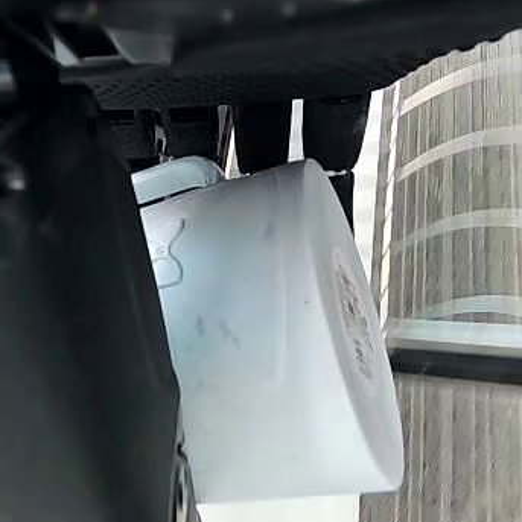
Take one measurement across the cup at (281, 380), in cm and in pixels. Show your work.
True span: about 7.2 cm
Edge pixels: (242, 175), (304, 496)
Span in pixels = sqrt((304 - 242)^2 + (496 - 175)^2) = 327 px
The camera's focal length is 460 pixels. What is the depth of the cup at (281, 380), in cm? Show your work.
Distance = focal length * true span / span in pixels = 460 * 7.2 / 327 = 10.1 cm
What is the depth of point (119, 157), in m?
0.069
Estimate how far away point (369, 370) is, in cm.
10.7
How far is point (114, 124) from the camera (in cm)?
13.1
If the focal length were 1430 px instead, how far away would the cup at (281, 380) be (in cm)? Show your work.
Distance = focal length * true span / span in pixels = 1430 * 7.2 / 327 = 31.5 cm
